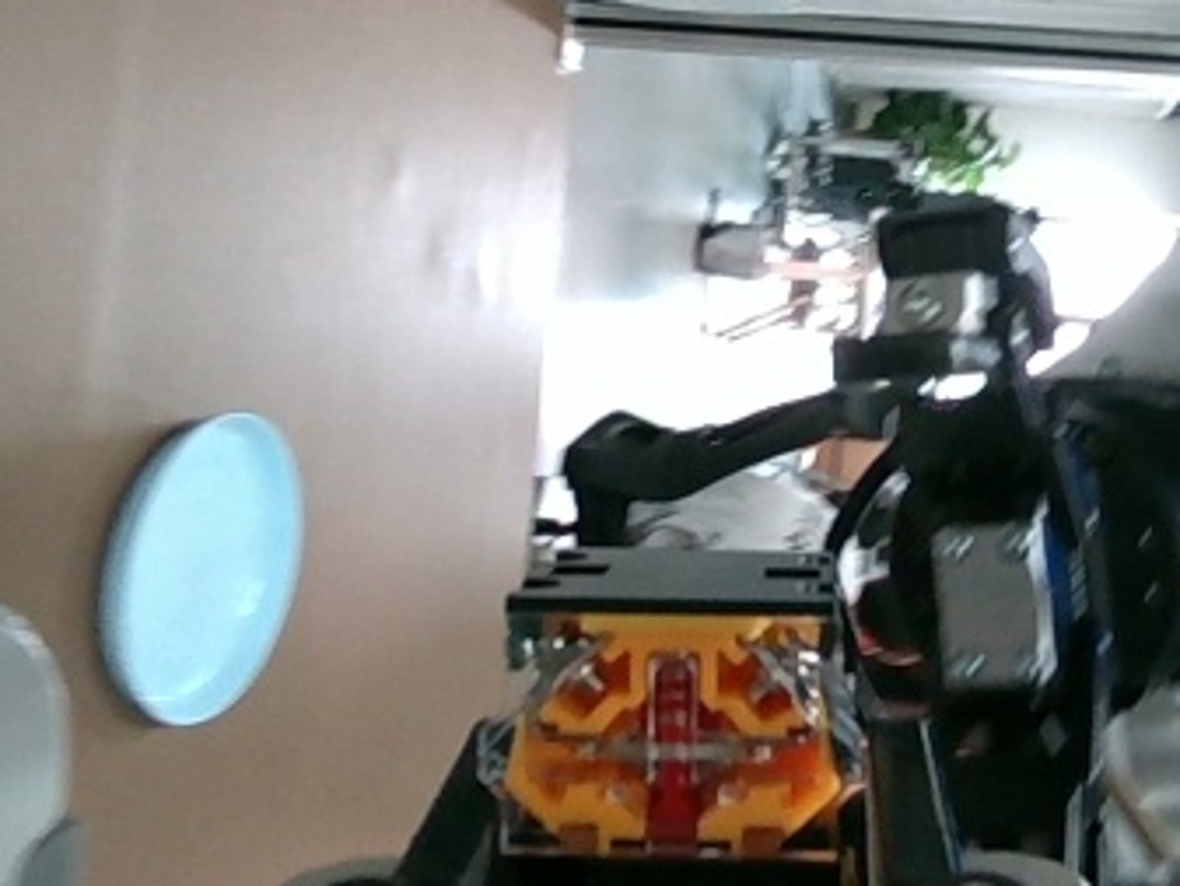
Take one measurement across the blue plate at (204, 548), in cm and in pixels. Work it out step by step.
Real size ~ 18.2 cm
Edge pixels: (170, 723), (232, 414)
Apparent size = sqrt((232 - 170)**2 + (723 - 414)**2) = 315 px
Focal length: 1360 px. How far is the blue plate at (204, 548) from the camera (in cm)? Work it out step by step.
Depth = focal length * real size / apparent size = 1360 * 18.2 / 315 = 78.6 cm
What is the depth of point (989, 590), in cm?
27.1
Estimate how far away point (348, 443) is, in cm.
101.7
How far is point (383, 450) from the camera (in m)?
1.083
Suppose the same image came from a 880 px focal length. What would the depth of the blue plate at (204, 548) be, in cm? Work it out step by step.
Depth = focal length * real size / apparent size = 880 * 18.2 / 315 = 50.8 cm
